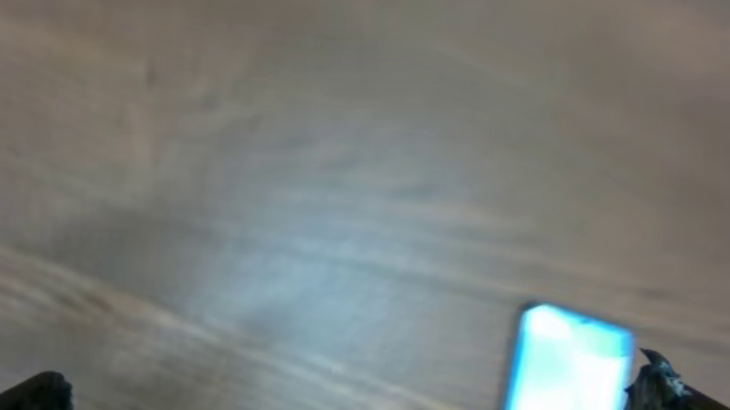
What's the range from the camera to pixel (27, 220)? Round it.
Answer: 27 cm
Relative to the camera, is pixel (61, 117) nearer than pixel (561, 135)?
Answer: yes
Could you check which is nearer to the camera, pixel (478, 31) or pixel (18, 194)?
Answer: pixel (18, 194)
Could you tell me how far apart pixel (561, 135) and pixel (374, 45) really are? Round it.
Answer: 15 cm
